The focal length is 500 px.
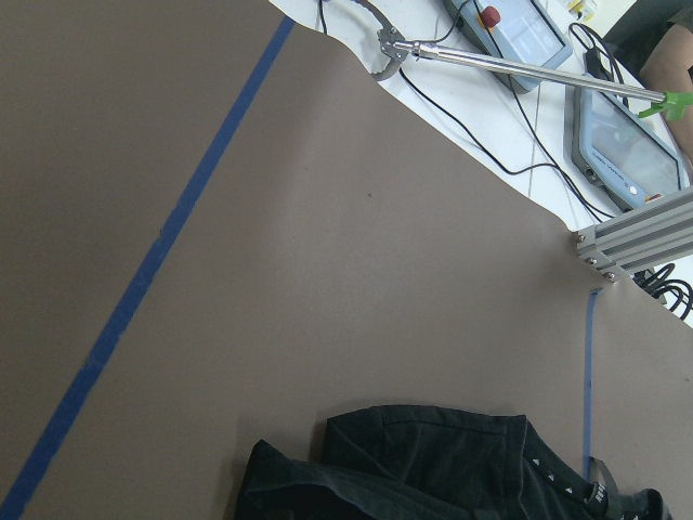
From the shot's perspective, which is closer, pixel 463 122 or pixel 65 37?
pixel 65 37

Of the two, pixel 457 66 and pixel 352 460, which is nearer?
pixel 352 460

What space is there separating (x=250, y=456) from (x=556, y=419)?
11.12 inches

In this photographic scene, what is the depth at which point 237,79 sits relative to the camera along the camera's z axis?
1.223ft

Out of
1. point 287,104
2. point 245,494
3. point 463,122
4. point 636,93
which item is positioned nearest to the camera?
point 245,494

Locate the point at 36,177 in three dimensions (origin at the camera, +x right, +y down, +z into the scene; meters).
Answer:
(-0.171, -0.047, 0.276)

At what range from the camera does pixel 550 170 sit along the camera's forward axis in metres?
0.780

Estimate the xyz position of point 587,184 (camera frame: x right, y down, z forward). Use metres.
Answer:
(0.394, -0.129, 0.826)

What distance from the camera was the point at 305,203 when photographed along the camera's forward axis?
14.58 inches

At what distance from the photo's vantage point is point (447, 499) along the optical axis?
0.352 metres

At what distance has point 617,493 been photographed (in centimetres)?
44.6

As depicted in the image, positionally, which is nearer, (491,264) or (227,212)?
(227,212)

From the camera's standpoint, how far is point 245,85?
376 mm

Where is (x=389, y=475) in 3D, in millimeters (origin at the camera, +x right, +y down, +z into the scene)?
(27, 137, 326)

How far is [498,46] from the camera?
0.757 meters

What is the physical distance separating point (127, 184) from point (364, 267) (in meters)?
0.172

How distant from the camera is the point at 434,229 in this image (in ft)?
1.433

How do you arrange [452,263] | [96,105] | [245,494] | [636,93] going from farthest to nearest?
[636,93] > [452,263] > [96,105] > [245,494]

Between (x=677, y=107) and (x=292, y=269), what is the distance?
979 millimetres

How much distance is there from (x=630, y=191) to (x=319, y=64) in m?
0.655

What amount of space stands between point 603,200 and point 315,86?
0.618 metres

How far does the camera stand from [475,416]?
0.386 meters

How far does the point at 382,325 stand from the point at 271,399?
104 mm
